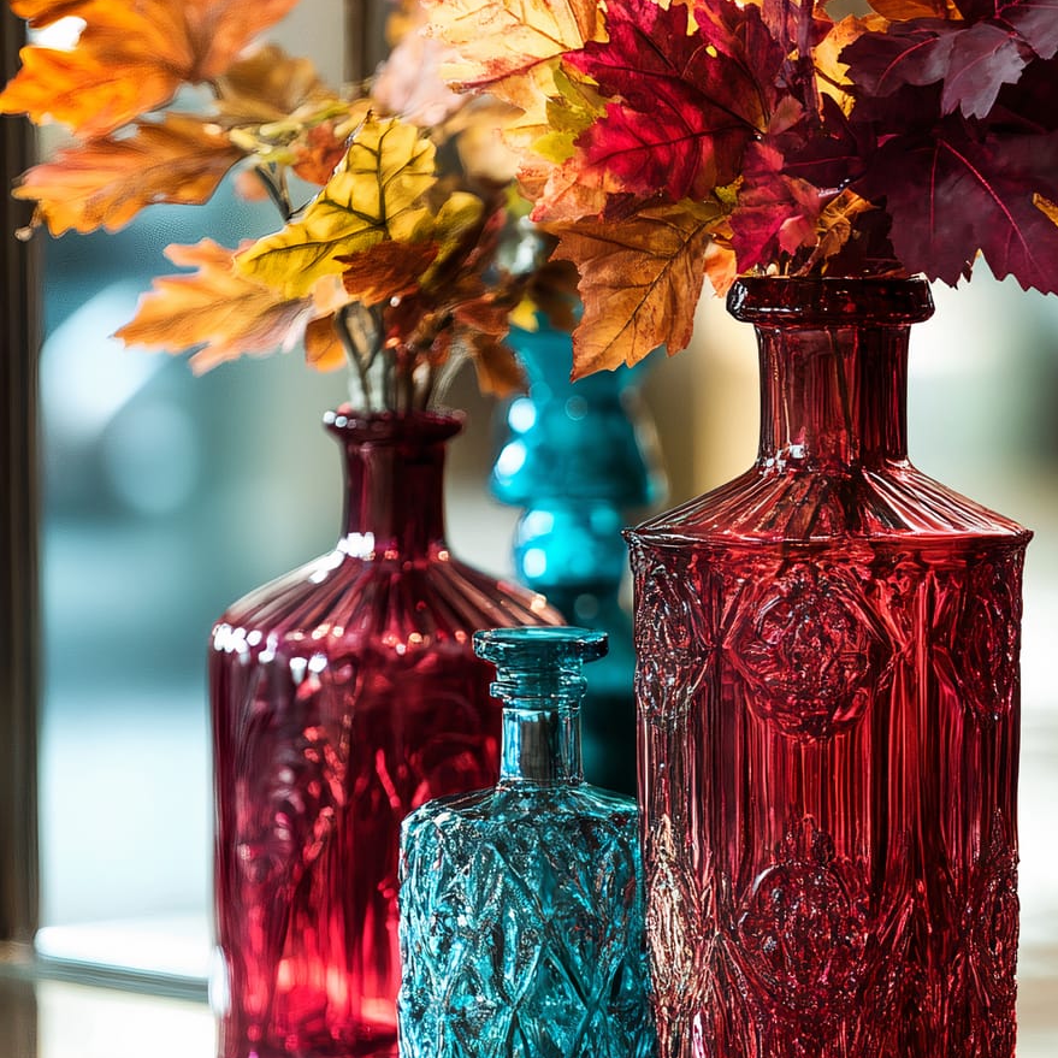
Estimate depth: the small turquoise glass bottle near 527,945.
1. 74.9 inches
2. 40.5 inches
3. 138.7 inches
2. 40.5 inches
Is pixel 791,443 out past 60 inches from the camera?
1. Yes
2. No
2. No
the depth at the bottle lip ring near 831,299?
1. 118.4 inches
2. 203.4 inches
3. 68.9 inches
4. 40.1 inches
4. 40.1 inches
What's the camera's distance to the red glass decanter near 832,773?
1. 8.9 inches
2. 18.8 inches
3. 39.6 inches
4. 83.7 inches
3. 39.6 inches
How far off is pixel 968,575 from whoever took this picture?
1. 60.1 inches
2. 39.9 inches
3. 90.5 inches
2. 39.9 inches
Pixel 1003,344 is how far from the camera?
1. 23.4 inches
2. 10.9 inches
3. 50.4 inches
3. 50.4 inches
